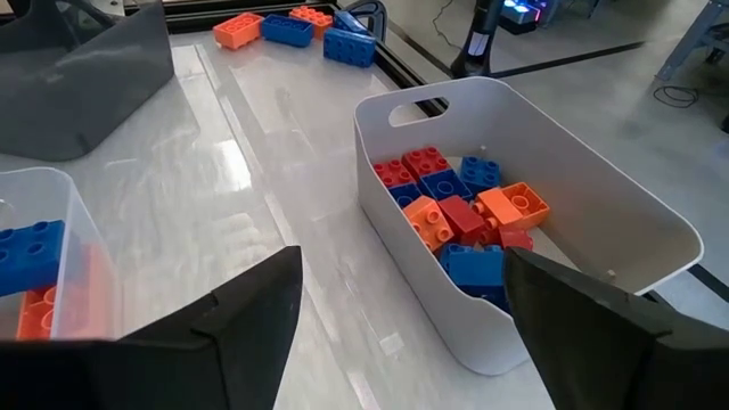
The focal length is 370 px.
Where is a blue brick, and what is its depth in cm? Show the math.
Pixel: (347, 46)
Opposite edges: (325, 42), (374, 53)
Span in the image = sqrt((374 - 325)**2 + (53 - 42)**2) = 50 px
True span ~ 6.3 cm
Distance = focal length * true span / span in the image = 370 * 6.3 / 50 = 46.6 cm
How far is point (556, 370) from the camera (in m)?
0.081
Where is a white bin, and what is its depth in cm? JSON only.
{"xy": [623, 237], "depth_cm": 23.9}
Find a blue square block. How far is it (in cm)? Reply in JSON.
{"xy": [441, 186], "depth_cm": 29.6}
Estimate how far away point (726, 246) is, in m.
1.423
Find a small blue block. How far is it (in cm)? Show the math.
Pixel: (285, 30)
Opposite edges: (261, 25), (312, 36)
Span in the image = sqrt((312 - 261)**2 + (36 - 25)**2) = 52 px
True span ~ 6.9 cm
Distance = focal length * true span / span in the image = 370 * 6.9 / 52 = 49.1 cm
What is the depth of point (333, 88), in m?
0.431
